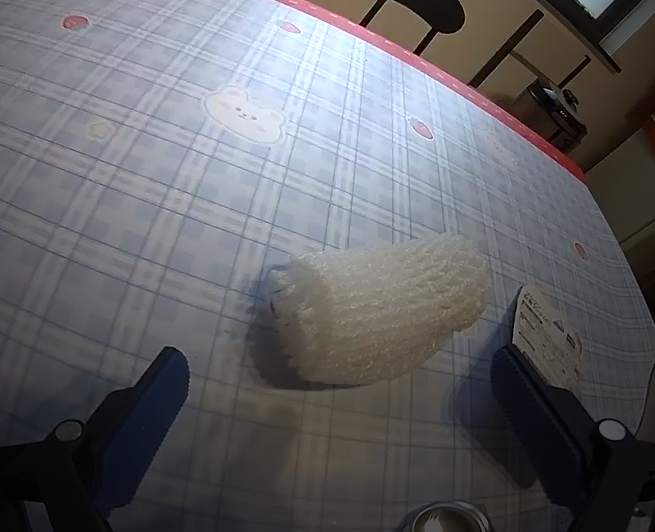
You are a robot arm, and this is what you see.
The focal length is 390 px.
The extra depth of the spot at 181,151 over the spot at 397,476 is 4 cm.
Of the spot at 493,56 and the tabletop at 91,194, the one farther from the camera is the spot at 493,56.
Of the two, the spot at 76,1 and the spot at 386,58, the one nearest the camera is the spot at 76,1.
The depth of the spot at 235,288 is 21 cm.
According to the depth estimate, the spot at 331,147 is 30 cm from the camera.
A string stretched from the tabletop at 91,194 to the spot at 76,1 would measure 24 cm.
